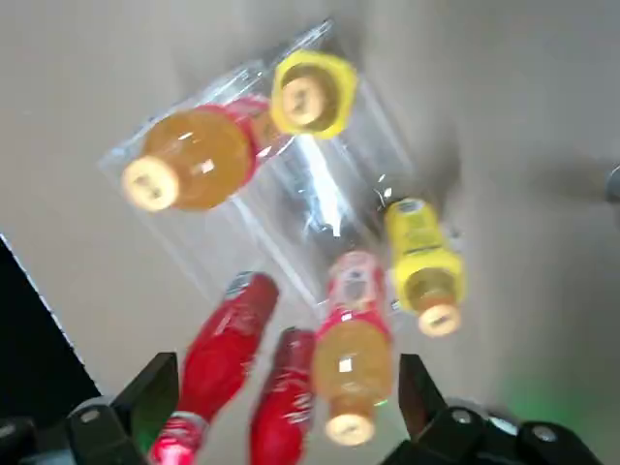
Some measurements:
Q1. How far off is the spot at (244, 17) from whoever took this picture?
A1. 42.4 cm

Q2. How far off is the cola at (218, 356) from whoever took this picture?
A2. 27.4 cm

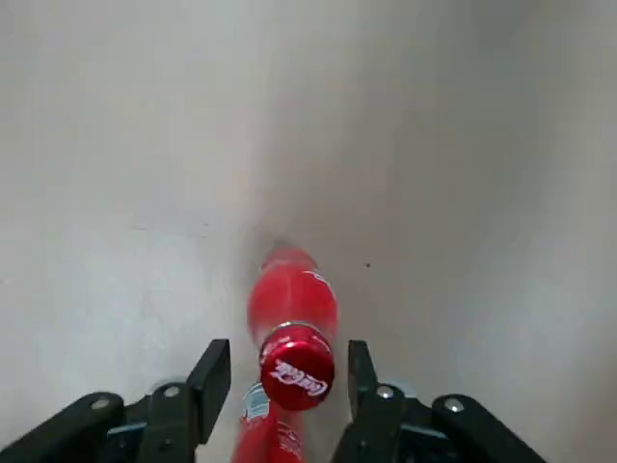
Q3. How far off is the red cap at (298, 369) from whoever took this picture?
A3. 13.4 cm

Q4. How far off is the spot at (326, 412) from whoever took this picture?
A4. 32.6 cm

